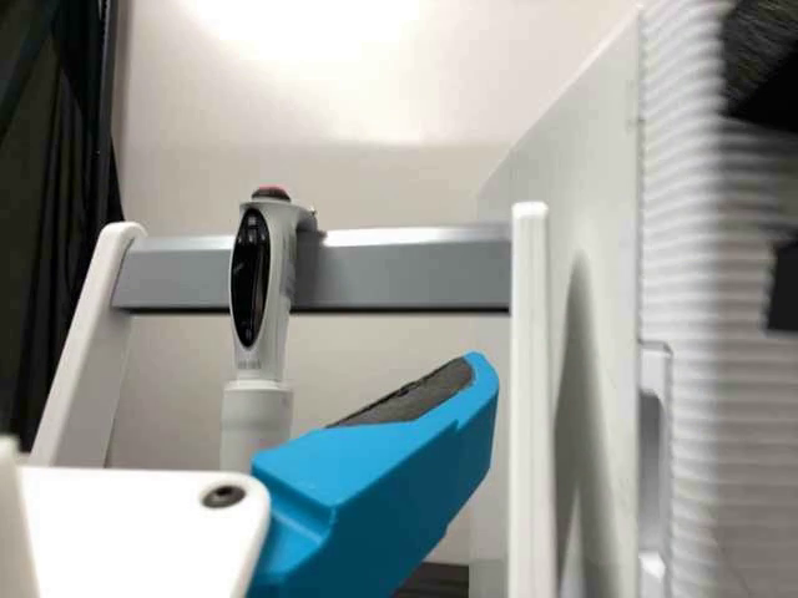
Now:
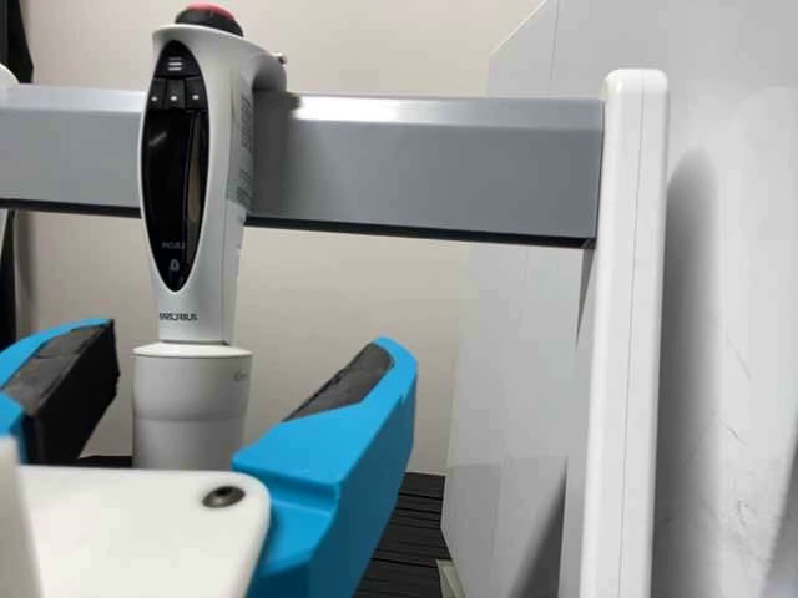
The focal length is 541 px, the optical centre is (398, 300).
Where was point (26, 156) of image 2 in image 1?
[156, 279]
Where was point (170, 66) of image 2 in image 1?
[249, 222]
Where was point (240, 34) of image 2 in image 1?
[289, 201]
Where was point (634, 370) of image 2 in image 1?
[536, 386]
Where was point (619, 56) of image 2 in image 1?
[543, 193]
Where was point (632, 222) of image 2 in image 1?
[530, 294]
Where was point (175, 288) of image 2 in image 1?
[248, 347]
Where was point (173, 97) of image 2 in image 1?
[250, 239]
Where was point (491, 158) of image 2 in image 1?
[443, 261]
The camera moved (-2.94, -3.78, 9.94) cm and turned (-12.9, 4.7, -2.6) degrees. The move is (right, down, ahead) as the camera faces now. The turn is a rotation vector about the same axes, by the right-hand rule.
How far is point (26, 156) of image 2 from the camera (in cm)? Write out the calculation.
Same point in image 1: (156, 279)
Lens distortion: small
Without the rotation = (156, 279) rotated by (12.9, -4.7, 2.6) degrees = (94, 137)
Shift in x = 94 - 26 = 68 px
Pixels from centre = 94 - 398 = -304 px
Depth = (focal length * move right - pixels from centre * move ahead) / shift = (541 * (-2.94) - (-304) * 9.94) / 68 = (-1590.54 - (-3021.76)) / 68 = 1431.22 / 68 = 21.0 cm
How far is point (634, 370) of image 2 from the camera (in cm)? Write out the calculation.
Same point in image 1: (536, 386)
Lens distortion: small
Without the rotation = (536, 386) rotated by (12.9, -4.7, 2.6) degrees = (487, 268)
Shift in x = 487 - 634 = -147 px
Pixels from centre = 487 - 398 = 89 px
Depth = (focal length * move right - pixels from centre * move ahead) / shift = (541 * (-2.94) - 89 * 9.94) / (-147) = (-1590.54 - 884.66) / (-147) = -2475.2 / (-147) = 16.8 cm
